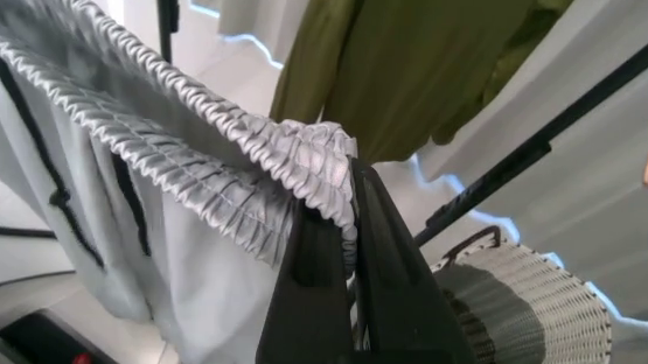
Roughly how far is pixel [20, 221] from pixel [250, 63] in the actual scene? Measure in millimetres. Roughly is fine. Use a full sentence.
The 3D distance between pixel [20, 221] and pixel [250, 63] comes to 926 millimeters.
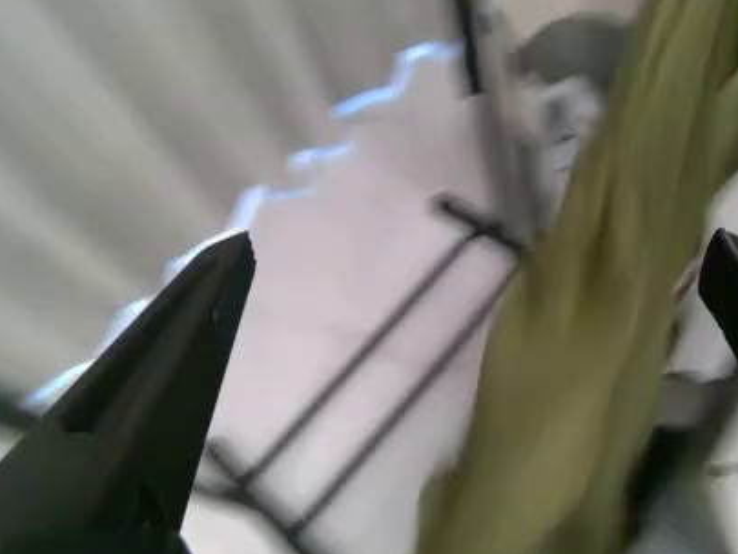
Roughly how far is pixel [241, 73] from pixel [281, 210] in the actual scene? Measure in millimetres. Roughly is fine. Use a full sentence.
The 3D distance between pixel [241, 73] and pixel [281, 210] comes to 345 millimeters.
